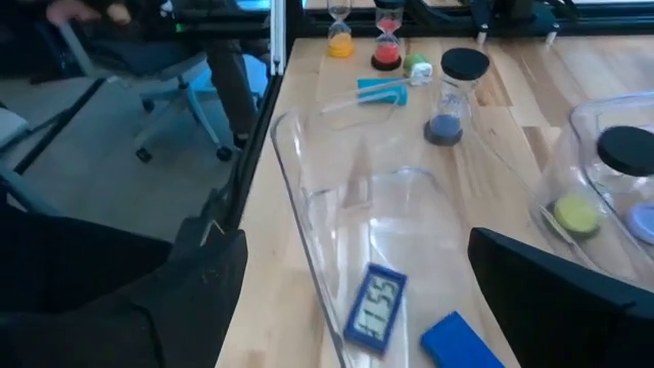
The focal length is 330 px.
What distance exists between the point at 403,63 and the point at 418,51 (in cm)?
6.7

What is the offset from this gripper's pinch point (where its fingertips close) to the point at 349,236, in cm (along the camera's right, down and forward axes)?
(0.5, 3.1, 20.7)

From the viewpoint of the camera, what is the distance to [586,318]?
64 millimetres

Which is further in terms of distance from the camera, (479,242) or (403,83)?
(403,83)

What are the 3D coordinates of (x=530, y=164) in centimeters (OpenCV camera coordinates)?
(21.8, -2.3, 36.4)

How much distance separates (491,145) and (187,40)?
546mm

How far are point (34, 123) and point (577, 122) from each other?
234.3 centimetres

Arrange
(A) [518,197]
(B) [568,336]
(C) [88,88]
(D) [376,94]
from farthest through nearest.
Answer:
(C) [88,88]
(D) [376,94]
(A) [518,197]
(B) [568,336]

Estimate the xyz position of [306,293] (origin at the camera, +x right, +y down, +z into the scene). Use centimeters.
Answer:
(-2.4, 9.3, 28.3)

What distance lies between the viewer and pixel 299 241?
316 mm

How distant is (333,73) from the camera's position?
494mm

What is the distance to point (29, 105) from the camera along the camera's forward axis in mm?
1854

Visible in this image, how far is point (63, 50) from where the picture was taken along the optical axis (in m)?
2.006

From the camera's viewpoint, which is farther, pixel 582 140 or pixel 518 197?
pixel 518 197

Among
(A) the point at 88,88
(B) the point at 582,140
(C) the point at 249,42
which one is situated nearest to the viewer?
(B) the point at 582,140

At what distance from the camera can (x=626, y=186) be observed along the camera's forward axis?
0.243m

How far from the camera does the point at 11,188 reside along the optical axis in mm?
411

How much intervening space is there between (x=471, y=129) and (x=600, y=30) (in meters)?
0.334

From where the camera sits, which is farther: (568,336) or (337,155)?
(337,155)

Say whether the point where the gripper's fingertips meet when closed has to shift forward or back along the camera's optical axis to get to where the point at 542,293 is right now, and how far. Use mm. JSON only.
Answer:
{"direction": "back", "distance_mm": 34}

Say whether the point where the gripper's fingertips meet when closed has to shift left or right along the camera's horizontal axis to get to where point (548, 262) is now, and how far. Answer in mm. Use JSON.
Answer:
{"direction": "right", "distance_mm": 41}

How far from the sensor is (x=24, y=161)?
1560 millimetres

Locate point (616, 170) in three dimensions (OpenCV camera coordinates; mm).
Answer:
(202, -10, 234)

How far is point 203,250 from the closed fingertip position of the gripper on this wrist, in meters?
0.050

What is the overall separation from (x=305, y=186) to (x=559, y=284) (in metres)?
0.299

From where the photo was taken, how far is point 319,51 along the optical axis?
1.765 ft

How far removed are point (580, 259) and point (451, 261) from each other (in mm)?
115
